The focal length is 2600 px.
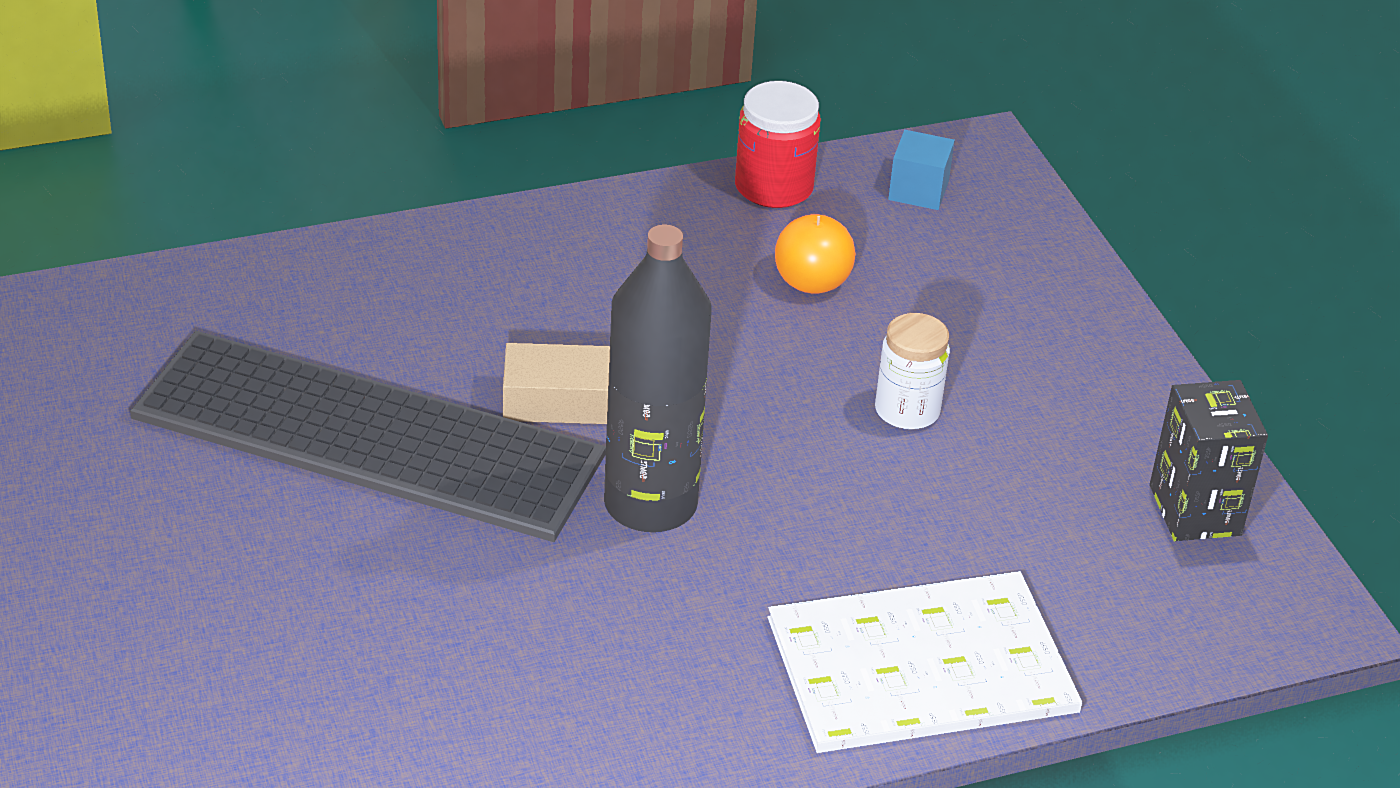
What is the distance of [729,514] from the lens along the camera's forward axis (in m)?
2.419

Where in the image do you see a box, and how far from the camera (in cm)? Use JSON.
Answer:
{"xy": [1207, 460], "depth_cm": 235.7}

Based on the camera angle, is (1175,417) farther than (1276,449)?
No

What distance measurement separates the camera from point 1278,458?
362.2 centimetres

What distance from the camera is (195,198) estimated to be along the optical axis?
394.1 centimetres

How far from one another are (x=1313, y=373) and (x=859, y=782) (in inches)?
70.51

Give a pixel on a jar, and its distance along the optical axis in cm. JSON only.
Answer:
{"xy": [912, 371], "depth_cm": 246.6}

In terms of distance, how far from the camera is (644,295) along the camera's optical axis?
223.8 centimetres

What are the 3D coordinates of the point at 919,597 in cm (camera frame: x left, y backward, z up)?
(-19.7, -233.2, -18.3)

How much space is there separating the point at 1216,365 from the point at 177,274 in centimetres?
170.6

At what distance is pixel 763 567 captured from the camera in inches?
93.24

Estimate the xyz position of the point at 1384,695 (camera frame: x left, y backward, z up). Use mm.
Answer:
(-866, -3291, -382)

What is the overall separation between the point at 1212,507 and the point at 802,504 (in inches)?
14.91

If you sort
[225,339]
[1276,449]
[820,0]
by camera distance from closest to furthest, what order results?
1. [225,339]
2. [1276,449]
3. [820,0]

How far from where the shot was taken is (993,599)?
233.5 cm

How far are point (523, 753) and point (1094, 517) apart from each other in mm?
608

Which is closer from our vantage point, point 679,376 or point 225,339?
point 679,376

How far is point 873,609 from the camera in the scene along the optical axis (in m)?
2.317

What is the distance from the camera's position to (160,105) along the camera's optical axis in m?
4.119
